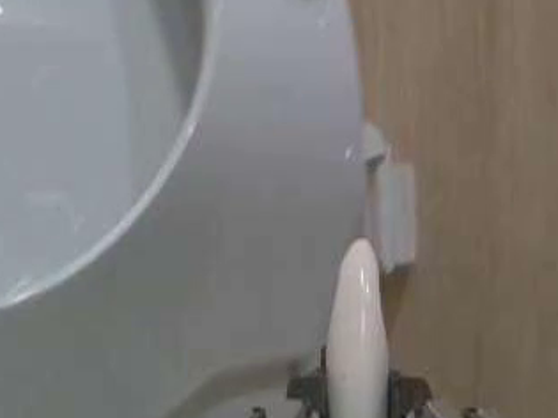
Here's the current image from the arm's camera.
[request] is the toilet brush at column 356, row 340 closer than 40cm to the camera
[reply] yes
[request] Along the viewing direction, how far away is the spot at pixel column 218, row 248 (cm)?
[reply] roughly 24.1cm
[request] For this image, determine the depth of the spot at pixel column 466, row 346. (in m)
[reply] roughly 0.607m
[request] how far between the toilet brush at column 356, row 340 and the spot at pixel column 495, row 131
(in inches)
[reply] roughly 18.0in
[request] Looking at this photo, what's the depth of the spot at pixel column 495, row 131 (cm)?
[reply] roughly 58.3cm
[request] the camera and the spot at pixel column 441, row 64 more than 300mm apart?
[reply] yes
